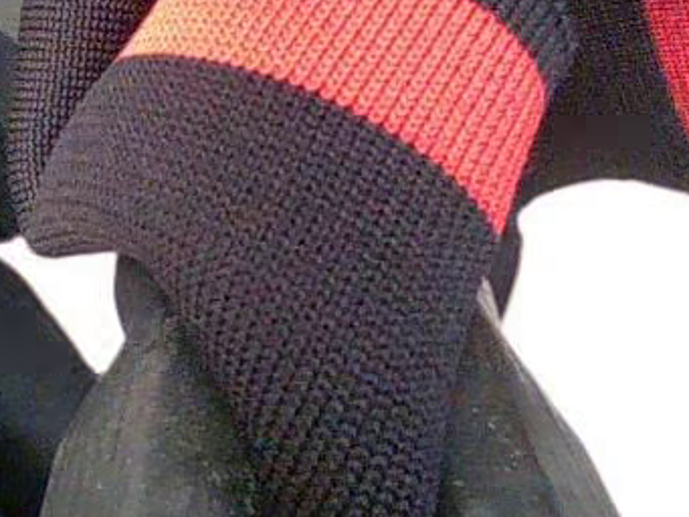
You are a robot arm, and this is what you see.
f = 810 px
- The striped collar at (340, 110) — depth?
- About 6.6 cm.
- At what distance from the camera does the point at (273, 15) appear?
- Its depth is about 6.9 cm.
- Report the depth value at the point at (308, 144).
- Maybe 6.6 cm.
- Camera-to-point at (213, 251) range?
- Roughly 6.3 cm.
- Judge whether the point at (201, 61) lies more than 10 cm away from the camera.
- No.
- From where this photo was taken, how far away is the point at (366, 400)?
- 5.9 cm or so.
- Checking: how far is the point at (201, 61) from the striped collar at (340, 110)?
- I get 1.3 cm.
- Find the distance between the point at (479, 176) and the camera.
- Maybe 6.9 cm.
